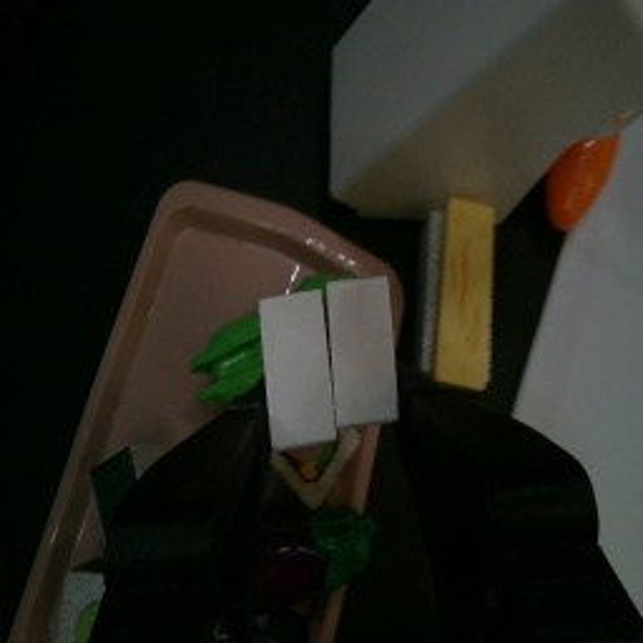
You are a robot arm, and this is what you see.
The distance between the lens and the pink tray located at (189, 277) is 261 mm.
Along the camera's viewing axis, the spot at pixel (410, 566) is 245 mm out.
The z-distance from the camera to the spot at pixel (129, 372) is 246 mm.
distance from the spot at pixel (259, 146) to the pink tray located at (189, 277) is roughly 90 mm
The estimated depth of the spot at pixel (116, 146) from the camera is 281 mm.
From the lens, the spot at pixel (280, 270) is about 266 mm away.
